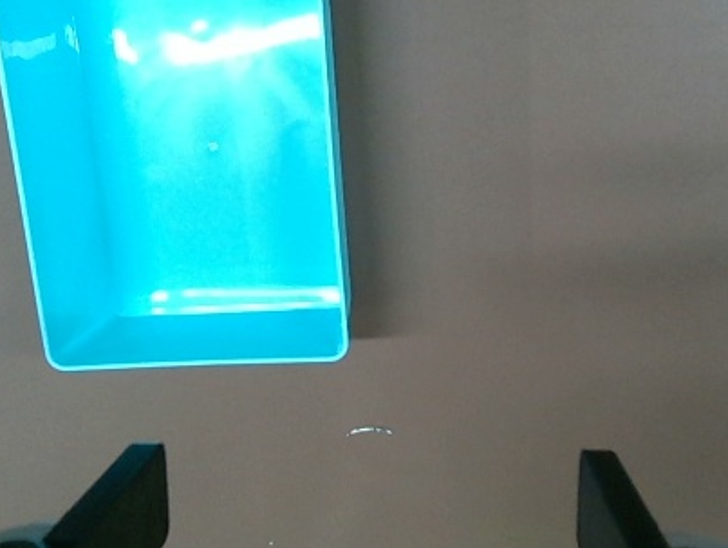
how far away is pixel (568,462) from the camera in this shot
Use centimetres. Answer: 66.7 cm.
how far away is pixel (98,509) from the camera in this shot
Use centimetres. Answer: 12.9 cm.
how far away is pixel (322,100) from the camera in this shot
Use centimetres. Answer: 59.8 cm.
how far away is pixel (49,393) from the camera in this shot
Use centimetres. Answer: 69.7 cm.
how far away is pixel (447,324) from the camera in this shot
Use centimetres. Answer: 64.2 cm.
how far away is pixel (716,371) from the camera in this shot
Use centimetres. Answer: 63.0 cm.
